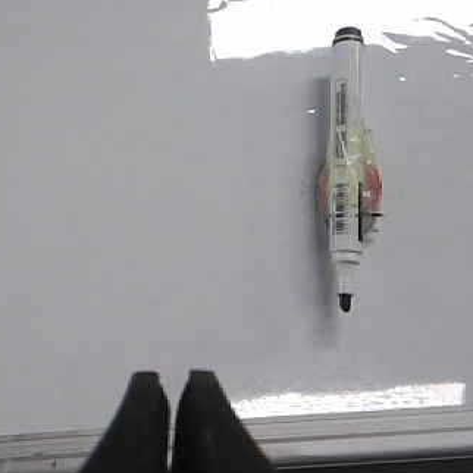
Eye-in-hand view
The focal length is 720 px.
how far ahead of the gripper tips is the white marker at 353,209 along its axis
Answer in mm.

About 204 mm, forward only.

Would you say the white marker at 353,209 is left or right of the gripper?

Right for the white marker at 353,209.

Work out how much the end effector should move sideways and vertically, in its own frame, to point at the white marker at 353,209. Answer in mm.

Move 83 mm to the right and 37 mm down.

